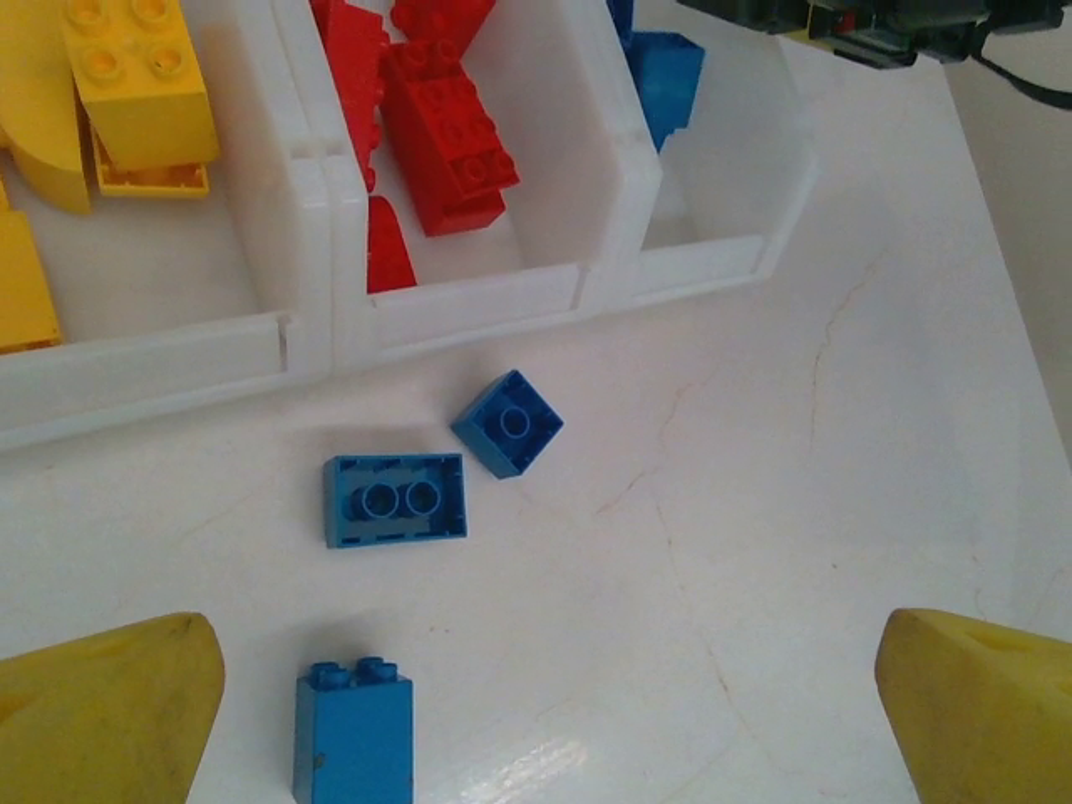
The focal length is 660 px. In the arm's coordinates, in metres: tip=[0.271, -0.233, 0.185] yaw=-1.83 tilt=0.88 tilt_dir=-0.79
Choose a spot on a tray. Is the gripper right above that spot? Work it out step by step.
Tray: pixel (476, 302)
Where the gripper would land: (300, 612)
Gap right in the image ≈ 0.045 m
Gap up in the image ≈ 0.111 m
Image right, in the arm's axes = (cos(yaw), sin(yaw)) = (cos(-1.83), sin(-1.83)) = (-0.256, -0.967)
Image up, in the arm's axes = (-sin(yaw), cos(yaw)) = (0.967, -0.256)
Move = gap right × image right + gap up × image up = 0.045 × (-0.256, -0.967) + 0.111 × (0.967, -0.256) = (0.096, -0.072) m
New position = tip + move = (0.271, -0.233) + (0.096, -0.072) = (0.367, -0.305) m
Distance to move = √(0.096² + (-0.072)²) = 0.120 m
Lined up (within 0.02 m)? 0.120 ≥ 0.02, so no
